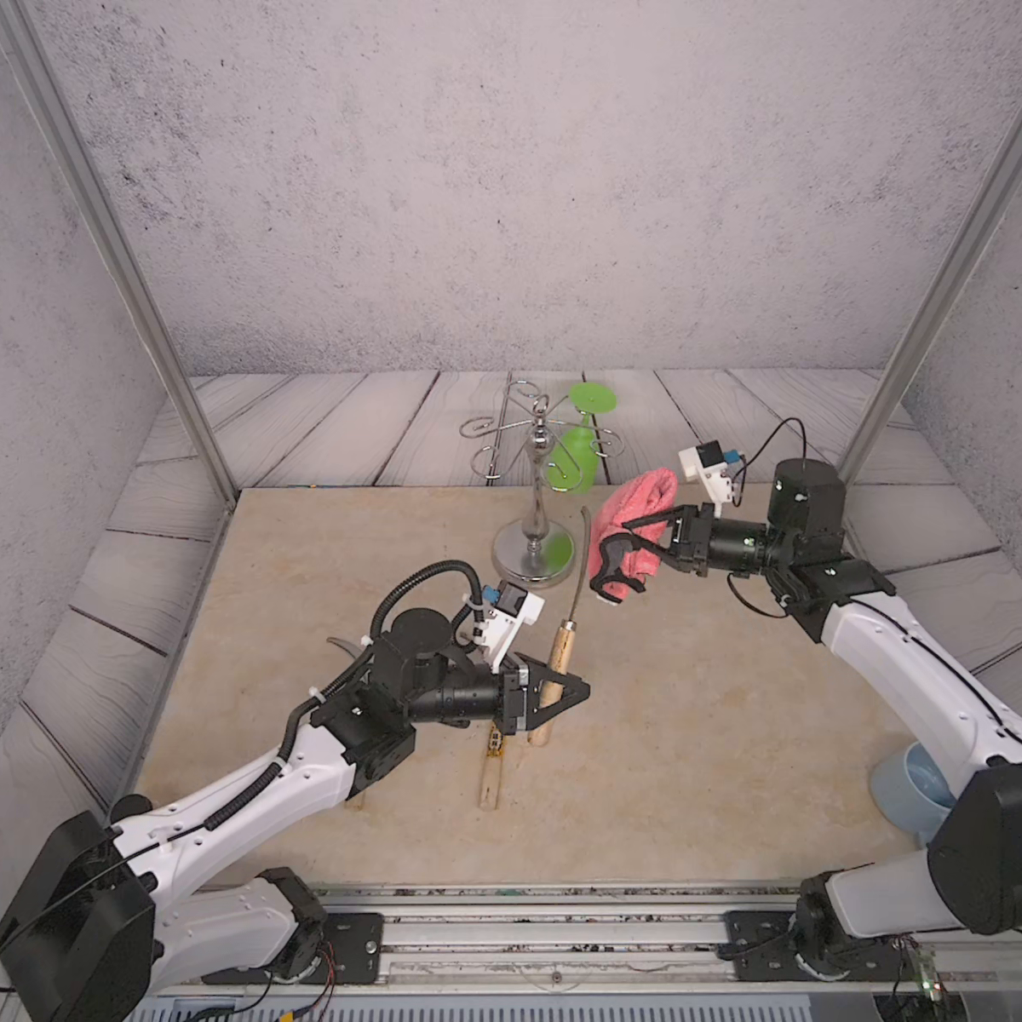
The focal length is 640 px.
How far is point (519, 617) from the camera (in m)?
0.657
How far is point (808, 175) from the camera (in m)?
0.854
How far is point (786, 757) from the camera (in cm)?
90.1
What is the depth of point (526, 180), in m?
0.859
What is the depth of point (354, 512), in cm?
121.8
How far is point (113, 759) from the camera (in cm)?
91.5
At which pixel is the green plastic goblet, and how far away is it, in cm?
(578, 448), 100.7 cm
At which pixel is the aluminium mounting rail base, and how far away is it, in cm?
(439, 954), 75.6 cm
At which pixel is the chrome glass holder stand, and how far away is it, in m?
(536, 548), 1.114 m
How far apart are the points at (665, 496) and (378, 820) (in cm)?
55.7
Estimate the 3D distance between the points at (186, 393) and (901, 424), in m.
1.204
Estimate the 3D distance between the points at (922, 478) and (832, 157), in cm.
51.0
